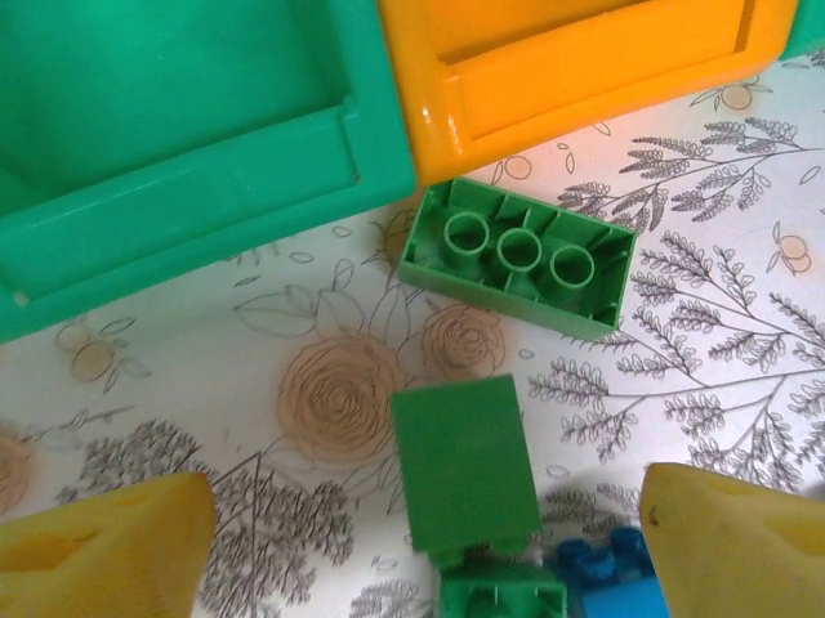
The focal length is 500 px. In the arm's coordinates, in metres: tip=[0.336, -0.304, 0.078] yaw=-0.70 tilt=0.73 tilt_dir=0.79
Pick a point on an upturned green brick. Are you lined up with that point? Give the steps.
Upturned green brick: pixel (518, 258)
Where the gripper would land if lowered straight down: (417, 484)
Gap right in the picture ≈ 0.033 m
Gap up in the picture ≈ 0.065 m
Picture right, in the arm's axes = (cos(yaw), sin(yaw)) = (cos(-0.70), sin(-0.70)) = (0.765, -0.644)
Picture up, in the arm's axes = (-sin(yaw), cos(yaw)) = (0.644, 0.765)
Move = gap right · picture right + gap up · picture up = 0.033 · (0.765, -0.644) + 0.065 · (0.644, 0.765) = (0.067, 0.028) m
Target = tip + move = (0.336, -0.304) + (0.067, 0.028) = (0.403, -0.276) m
Length of the move = √(0.067² + 0.028²) = 0.073 m
Lined up (within 0.02 m)? 0.073 ≥ 0.02, so no
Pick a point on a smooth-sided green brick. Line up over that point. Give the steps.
Smooth-sided green brick: pixel (465, 457)
Where the gripper would land if lowered straight down: (417, 484)
Gap right in the picture ≈ 0.012 m
Gap up in the picture ≈ 0.006 m
Picture right, in the arm's axes = (cos(yaw), sin(yaw)) = (cos(-0.70), sin(-0.70)) = (0.765, -0.644)
Picture up, in the arm's axes = (-sin(yaw), cos(yaw)) = (0.644, 0.765)
Move = gap right · picture right + gap up · picture up = 0.012 · (0.765, -0.644) + 0.006 · (0.644, 0.765) = (0.013, -0.003) m
Target = tip + move = (0.336, -0.304) + (0.013, -0.003) = (0.349, -0.307) m
Length of the move = √(0.013² + (-0.003)²) = 0.013 m
Lined up already (within 0.02 m)? 0.013 < 0.02, so yes
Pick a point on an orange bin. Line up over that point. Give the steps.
Orange bin: pixel (580, 77)
Where the gripper would land if lowered straight down: (417, 484)
Gap right in the picture ≈ 0.046 m
Gap up in the picture ≈ 0.107 m
Picture right, in the arm's axes = (cos(yaw), sin(yaw)) = (cos(-0.70), sin(-0.70)) = (0.765, -0.644)
Picture up, in the arm's axes = (-sin(yaw), cos(yaw)) = (0.644, 0.765)
Move = gap right · picture right + gap up · picture up = 0.046 · (0.765, -0.644) + 0.107 · (0.644, 0.765) = (0.104, 0.052) m
Target = tip + move = (0.336, -0.304) + (0.104, 0.052) = (0.440, -0.252) m
Length of the move = √(0.104² + 0.052²) = 0.116 m
Lined up already (within 0.02 m)? 0.116 ≥ 0.02, so no
